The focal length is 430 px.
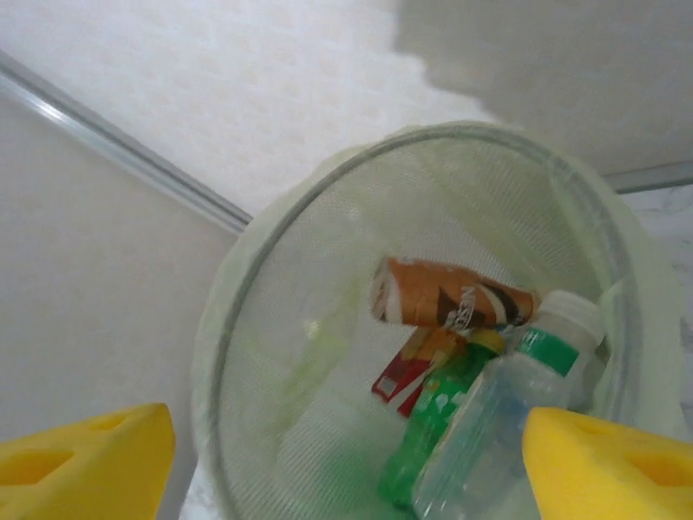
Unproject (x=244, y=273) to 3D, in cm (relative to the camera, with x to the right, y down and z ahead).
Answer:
(-7.8, 0.8, 32.5)

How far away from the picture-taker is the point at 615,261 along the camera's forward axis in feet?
0.535

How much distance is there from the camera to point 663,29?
32.6cm

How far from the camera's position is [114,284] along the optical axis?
0.701m

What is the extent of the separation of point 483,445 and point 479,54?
328 mm

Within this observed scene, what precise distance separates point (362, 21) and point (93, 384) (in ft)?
2.117

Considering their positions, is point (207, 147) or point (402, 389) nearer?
point (402, 389)

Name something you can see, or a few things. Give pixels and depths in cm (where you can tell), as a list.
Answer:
- orange-labelled bottle (455,307): 34.4 cm
- white cap (573,312): 26.3 cm
- green bottle (428,439)

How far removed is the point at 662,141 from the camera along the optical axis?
0.427 meters

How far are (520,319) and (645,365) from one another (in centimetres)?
23.3

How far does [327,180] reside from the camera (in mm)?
316

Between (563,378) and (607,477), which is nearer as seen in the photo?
(607,477)

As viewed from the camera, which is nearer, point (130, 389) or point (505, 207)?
point (505, 207)

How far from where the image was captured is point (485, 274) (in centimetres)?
37.6

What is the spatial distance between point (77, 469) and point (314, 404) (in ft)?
0.977

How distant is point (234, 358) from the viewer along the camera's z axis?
1.031 ft

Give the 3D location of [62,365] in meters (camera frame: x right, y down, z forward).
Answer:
(-0.427, 0.153, 0.635)

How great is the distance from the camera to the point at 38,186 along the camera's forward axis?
63.0 centimetres
